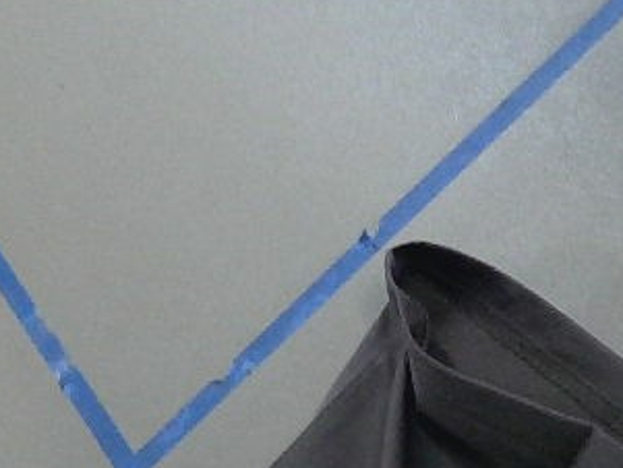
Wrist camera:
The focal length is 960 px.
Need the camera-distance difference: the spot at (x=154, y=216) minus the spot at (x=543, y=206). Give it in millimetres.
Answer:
81 mm
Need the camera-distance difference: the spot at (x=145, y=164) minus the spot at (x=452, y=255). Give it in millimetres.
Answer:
99 mm
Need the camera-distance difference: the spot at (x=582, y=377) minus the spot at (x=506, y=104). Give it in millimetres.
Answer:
-67 mm
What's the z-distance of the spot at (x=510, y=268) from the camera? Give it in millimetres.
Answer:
342 mm
